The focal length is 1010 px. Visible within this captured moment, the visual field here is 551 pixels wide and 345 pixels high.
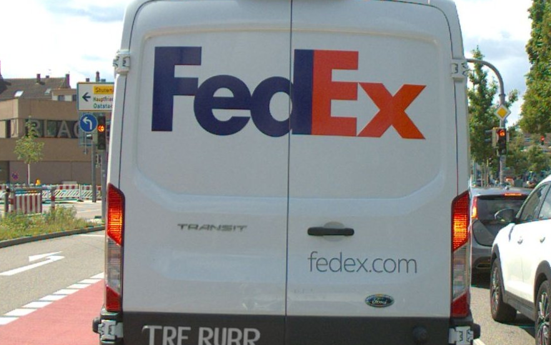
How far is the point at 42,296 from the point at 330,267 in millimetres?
8719

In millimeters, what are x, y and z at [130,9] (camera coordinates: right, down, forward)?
(-762, -818, 5357)

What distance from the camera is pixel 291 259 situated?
514 cm

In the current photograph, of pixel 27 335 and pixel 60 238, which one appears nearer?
pixel 27 335

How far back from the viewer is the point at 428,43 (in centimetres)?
524

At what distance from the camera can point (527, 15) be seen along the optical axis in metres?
72.6

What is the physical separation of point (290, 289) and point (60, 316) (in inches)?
265

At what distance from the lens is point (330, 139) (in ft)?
16.9

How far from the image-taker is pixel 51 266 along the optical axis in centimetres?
1750

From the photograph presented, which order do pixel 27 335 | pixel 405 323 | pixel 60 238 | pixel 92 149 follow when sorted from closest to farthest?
pixel 405 323
pixel 27 335
pixel 60 238
pixel 92 149

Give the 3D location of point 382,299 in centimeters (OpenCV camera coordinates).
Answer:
(53, 60, 502)

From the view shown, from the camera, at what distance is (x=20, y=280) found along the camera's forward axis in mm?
15155

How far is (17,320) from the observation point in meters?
10.8

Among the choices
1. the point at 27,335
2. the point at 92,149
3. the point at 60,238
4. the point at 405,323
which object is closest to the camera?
the point at 405,323

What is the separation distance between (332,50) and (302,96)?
0.28 metres

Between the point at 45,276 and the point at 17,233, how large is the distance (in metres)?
7.58

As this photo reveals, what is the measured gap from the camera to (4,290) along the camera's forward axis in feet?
45.2

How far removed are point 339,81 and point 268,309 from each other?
46.0 inches

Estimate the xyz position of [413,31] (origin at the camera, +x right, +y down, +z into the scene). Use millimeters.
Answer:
(721, -697, 5225)

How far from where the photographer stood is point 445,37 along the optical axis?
523cm

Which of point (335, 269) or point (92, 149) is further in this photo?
point (92, 149)

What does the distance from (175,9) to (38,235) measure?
19376mm
